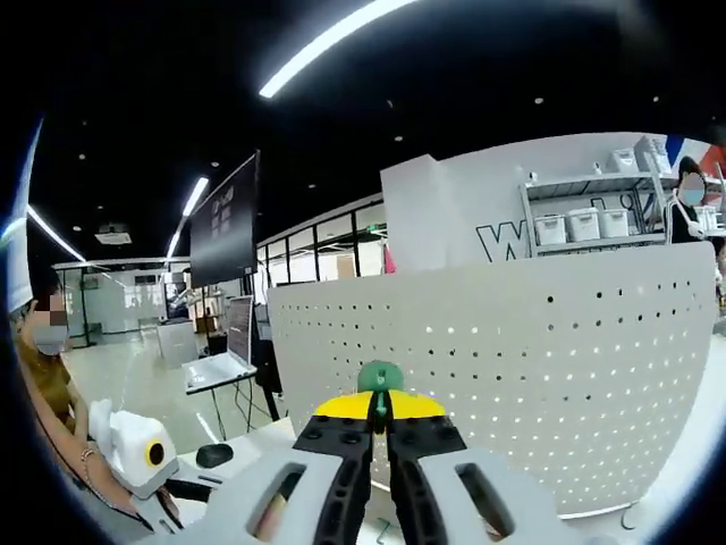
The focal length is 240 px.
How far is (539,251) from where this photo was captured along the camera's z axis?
1.644 meters

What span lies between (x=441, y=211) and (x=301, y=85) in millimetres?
2020

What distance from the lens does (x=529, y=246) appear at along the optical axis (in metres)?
2.189

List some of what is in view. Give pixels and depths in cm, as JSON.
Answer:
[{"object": "pegboard", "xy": [511, 375], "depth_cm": 19.9}, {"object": "green hook", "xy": [380, 378], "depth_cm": 12.0}]

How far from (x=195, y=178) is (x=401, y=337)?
3578 millimetres

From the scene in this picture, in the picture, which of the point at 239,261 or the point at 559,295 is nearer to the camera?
the point at 559,295

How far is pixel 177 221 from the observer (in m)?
3.272

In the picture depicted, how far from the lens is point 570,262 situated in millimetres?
164

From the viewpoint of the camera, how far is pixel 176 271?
4302 mm

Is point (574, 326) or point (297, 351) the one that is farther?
point (297, 351)

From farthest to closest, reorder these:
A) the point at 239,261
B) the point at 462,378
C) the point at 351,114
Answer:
the point at 351,114
the point at 239,261
the point at 462,378

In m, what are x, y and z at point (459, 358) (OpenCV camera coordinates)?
(0.088, 0.083, 0.232)

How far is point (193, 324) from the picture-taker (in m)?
3.412

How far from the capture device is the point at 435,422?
7.5 cm

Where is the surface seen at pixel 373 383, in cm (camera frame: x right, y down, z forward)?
(-0.1, 5.5, 11.9)

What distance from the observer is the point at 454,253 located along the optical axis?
2683 mm

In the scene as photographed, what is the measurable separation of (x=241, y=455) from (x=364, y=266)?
380.5 cm

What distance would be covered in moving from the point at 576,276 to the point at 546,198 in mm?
2481
